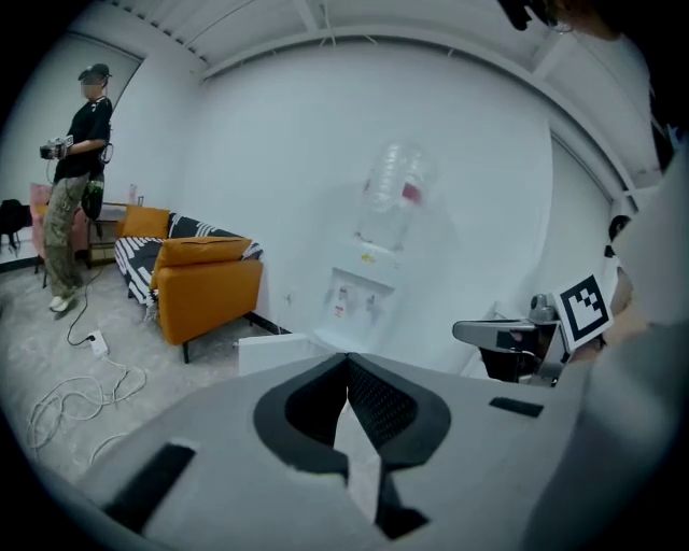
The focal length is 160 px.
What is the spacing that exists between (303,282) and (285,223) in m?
0.41

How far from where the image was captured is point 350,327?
653 mm

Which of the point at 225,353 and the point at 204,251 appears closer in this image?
the point at 204,251

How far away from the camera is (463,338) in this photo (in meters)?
0.17

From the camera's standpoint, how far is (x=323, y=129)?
2.847 feet

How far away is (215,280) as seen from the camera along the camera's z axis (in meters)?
0.74

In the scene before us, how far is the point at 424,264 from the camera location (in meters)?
0.87

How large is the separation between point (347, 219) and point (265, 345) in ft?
2.54

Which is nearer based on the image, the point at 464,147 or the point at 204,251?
the point at 204,251

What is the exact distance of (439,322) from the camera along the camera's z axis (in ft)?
2.94

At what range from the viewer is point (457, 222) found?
791mm

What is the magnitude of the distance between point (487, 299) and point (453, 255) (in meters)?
0.37

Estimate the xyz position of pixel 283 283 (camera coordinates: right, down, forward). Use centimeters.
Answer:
(-42.7, 6.4, 108.5)

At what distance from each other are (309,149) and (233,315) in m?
1.23

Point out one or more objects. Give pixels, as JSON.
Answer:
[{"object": "standing person", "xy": [81, 182]}]

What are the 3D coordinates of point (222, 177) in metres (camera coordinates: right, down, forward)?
(-1.075, -0.854, 1.094)

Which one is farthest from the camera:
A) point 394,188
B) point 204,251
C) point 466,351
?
point 466,351

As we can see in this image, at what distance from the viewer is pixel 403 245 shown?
0.68 m
